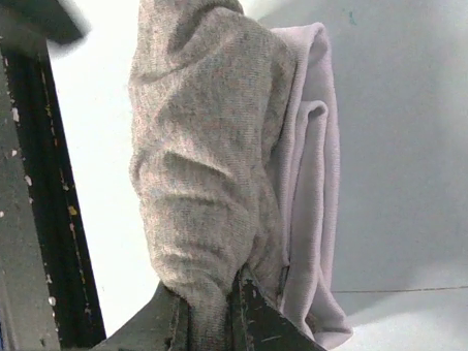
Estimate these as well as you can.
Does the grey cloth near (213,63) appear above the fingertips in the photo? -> Yes.
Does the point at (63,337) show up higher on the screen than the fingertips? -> No.
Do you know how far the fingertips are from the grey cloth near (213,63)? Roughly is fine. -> 0.07 m.
